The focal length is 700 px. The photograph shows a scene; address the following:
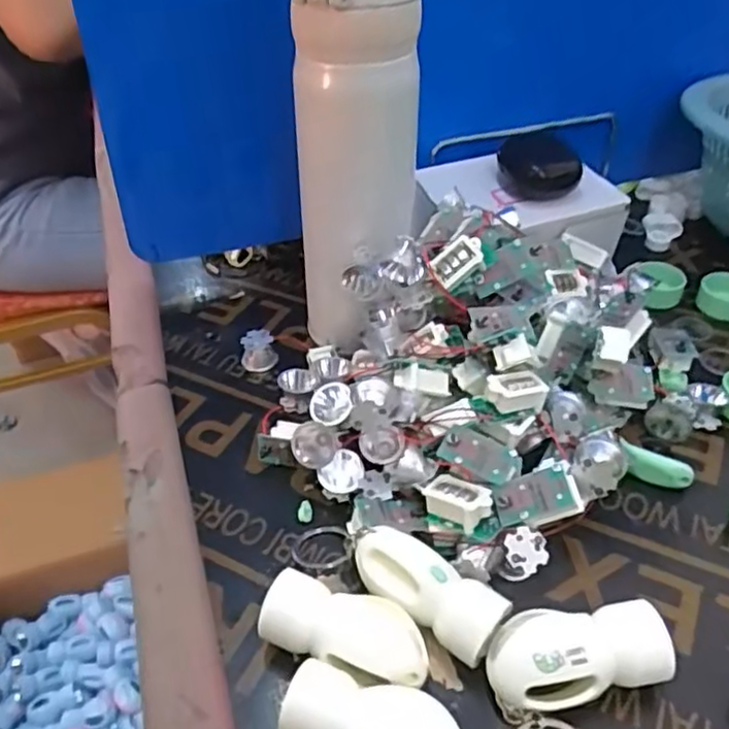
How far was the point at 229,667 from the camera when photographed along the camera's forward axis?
11.47 inches

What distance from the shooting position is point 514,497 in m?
0.313

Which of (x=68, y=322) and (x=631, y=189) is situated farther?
(x=68, y=322)

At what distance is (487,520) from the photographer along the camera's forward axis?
1.031 ft

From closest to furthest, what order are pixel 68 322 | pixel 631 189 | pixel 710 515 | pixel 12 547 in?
pixel 710 515
pixel 631 189
pixel 68 322
pixel 12 547

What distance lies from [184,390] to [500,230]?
207 millimetres

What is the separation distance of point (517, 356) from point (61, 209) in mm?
786

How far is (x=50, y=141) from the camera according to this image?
855mm

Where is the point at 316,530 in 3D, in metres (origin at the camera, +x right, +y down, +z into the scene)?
(-0.024, 0.080, 0.340)

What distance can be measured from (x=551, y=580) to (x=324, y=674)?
116 mm

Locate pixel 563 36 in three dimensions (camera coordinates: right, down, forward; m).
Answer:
(0.150, -0.248, 0.533)

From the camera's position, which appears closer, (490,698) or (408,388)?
(490,698)

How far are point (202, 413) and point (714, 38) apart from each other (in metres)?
0.503

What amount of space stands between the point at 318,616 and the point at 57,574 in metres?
0.843

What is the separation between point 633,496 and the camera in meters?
0.356

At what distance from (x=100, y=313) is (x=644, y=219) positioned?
0.765 metres

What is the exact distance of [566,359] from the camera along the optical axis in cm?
37.1

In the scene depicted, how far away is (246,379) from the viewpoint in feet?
1.388

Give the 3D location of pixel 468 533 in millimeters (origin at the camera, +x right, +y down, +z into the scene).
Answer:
(45, 74, 313)

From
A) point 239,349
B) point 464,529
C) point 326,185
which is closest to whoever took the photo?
point 464,529

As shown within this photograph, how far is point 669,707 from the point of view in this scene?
28.1 centimetres

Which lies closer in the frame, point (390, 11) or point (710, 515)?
point (390, 11)

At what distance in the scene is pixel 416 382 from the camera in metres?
0.347
